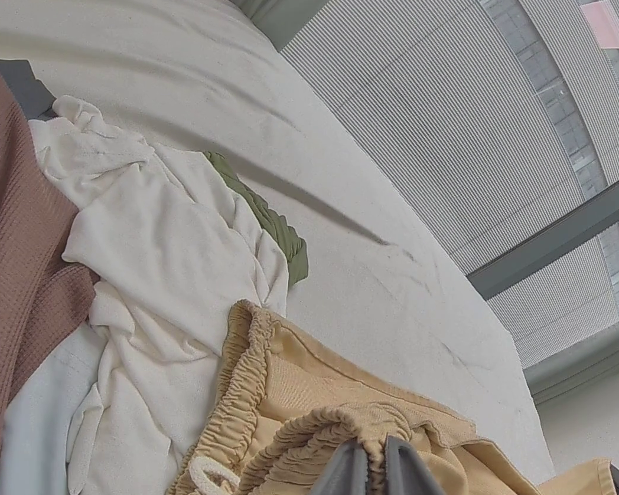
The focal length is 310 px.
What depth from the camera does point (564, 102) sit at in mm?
911

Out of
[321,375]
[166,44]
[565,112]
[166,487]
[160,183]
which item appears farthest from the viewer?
[565,112]

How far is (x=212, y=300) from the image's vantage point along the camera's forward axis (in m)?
0.199

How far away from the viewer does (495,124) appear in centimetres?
103.4

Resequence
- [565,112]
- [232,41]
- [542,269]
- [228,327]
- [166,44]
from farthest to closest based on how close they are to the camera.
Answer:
1. [542,269]
2. [565,112]
3. [232,41]
4. [166,44]
5. [228,327]

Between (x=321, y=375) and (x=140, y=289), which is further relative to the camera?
(x=321, y=375)

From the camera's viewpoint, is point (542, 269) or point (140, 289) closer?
point (140, 289)

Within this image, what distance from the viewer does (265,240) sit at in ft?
0.939

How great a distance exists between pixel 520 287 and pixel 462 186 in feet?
1.930

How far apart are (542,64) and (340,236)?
114.0 centimetres

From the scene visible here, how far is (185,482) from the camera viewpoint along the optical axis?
0.129 meters

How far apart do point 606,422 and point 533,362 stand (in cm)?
62.4

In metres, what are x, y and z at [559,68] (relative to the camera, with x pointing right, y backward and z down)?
(0.924, -0.856, -0.741)

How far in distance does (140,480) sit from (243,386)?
0.255 feet

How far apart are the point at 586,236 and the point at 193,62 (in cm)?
152.6

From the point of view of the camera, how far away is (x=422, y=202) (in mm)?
1245

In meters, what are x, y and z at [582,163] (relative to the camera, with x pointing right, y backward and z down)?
(1.175, -1.002, -0.414)

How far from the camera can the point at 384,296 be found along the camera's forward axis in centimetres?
49.4

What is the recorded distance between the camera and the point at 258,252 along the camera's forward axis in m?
0.275

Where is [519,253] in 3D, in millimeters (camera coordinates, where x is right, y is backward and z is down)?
(984, -1231, 9)

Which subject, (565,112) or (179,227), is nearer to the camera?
(179,227)

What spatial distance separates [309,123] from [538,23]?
989 mm

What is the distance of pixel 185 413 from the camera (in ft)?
0.506
